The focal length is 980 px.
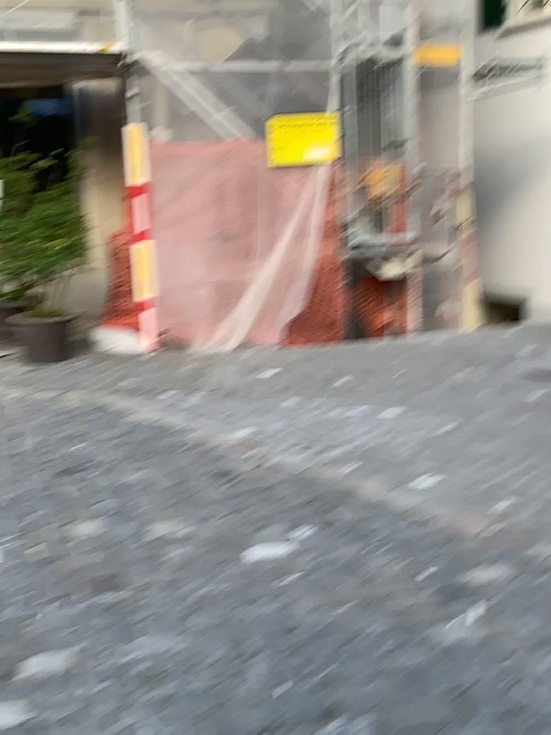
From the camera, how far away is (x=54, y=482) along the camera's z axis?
453 centimetres

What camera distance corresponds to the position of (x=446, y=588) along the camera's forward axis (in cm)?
314

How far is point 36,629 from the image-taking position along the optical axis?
9.59 feet

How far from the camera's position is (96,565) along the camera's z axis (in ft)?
11.3

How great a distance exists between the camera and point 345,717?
235cm

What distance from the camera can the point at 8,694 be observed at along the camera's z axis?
8.32ft

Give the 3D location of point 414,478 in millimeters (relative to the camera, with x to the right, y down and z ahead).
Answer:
(637, 508, 4477)

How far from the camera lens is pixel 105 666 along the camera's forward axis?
2.67 m

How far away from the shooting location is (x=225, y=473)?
15.3 ft

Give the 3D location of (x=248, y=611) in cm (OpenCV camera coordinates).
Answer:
(-8, 74, 301)

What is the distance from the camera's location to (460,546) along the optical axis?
3.53 m
